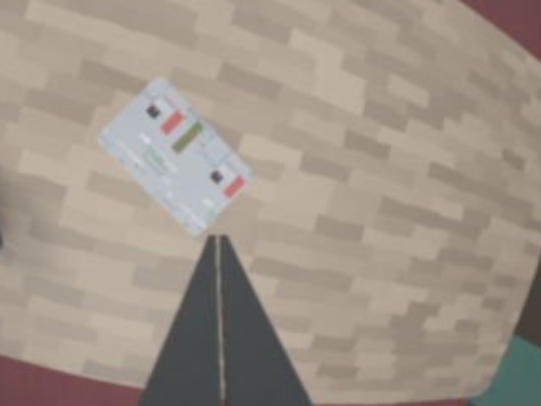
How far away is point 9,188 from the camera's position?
0.705ft

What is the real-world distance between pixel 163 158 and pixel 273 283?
0.369 feet

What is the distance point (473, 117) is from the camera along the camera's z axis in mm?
329

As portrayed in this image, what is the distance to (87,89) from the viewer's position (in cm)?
22.1

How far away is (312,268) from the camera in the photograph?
0.296m

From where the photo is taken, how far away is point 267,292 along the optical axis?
28.6 cm

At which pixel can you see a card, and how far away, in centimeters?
[175, 157], 24.7 centimeters

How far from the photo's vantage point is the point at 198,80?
24.4 cm

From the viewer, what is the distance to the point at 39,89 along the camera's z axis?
0.692 feet

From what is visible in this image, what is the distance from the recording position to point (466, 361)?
0.387m

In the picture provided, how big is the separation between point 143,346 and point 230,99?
6.72 inches

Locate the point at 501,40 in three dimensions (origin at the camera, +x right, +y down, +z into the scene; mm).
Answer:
(217, -139, 331)

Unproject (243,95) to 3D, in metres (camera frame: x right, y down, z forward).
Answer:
(-0.016, -0.066, 0.255)
